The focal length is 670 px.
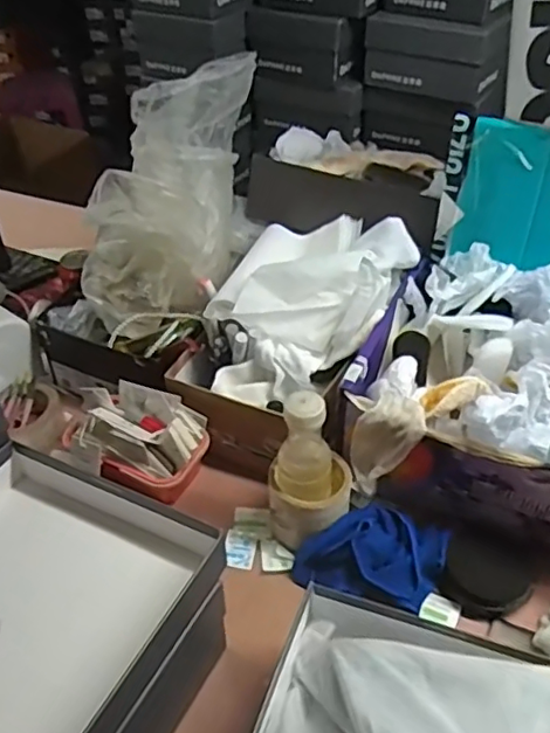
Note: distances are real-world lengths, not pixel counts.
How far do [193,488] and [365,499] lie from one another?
242mm

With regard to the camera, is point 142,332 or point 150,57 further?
point 150,57

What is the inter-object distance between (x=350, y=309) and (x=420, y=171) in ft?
1.05

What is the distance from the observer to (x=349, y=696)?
463mm

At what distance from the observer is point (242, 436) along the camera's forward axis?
788 mm

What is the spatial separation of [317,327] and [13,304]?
53.4cm

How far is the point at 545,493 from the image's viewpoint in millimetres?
660

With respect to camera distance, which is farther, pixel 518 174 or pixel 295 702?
pixel 518 174

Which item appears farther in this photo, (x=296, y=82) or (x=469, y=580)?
(x=296, y=82)

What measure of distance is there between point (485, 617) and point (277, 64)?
2.833 feet

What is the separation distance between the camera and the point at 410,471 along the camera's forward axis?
71.4 centimetres

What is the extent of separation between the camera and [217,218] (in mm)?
878

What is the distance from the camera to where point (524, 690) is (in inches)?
18.87

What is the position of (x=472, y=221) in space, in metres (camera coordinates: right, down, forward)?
(0.246, -0.181, 0.841)

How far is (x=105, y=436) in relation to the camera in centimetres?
74.8

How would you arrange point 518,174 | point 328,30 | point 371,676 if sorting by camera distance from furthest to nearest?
point 328,30 → point 518,174 → point 371,676

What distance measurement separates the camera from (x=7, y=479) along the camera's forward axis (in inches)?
25.23

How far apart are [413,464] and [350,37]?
26.33 inches

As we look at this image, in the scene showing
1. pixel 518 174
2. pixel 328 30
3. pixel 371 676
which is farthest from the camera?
pixel 328 30

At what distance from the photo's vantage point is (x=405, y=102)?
3.467ft

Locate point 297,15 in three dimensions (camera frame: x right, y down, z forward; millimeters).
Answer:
(35, -540, 1041)

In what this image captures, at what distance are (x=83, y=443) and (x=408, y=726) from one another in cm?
47.9

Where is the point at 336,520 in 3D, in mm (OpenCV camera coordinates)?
(65, 163, 699)
